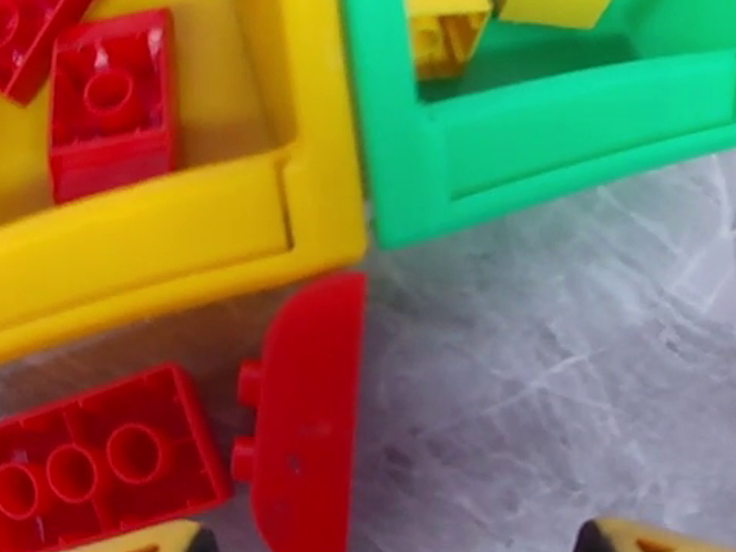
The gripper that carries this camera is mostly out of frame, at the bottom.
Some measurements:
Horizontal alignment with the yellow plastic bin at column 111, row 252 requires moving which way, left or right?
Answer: The side of the gripper that the yellow plastic bin at column 111, row 252 is on is the left.
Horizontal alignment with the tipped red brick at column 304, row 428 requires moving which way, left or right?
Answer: The side of the gripper that the tipped red brick at column 304, row 428 is on is the left.
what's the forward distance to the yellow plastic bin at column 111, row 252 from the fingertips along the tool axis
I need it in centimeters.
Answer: The along-axis distance from the fingertips to the yellow plastic bin at column 111, row 252 works out to 4.3 cm.
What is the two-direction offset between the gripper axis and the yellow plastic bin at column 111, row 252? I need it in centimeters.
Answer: To center the yellow plastic bin at column 111, row 252 on the tool axis, the gripper moves 5.8 cm to the left and 2.9 cm up.
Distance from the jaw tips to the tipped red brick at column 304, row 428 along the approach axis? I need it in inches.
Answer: The gripper's remaining advance to be level with the tipped red brick at column 304, row 428 is 1.2 in.
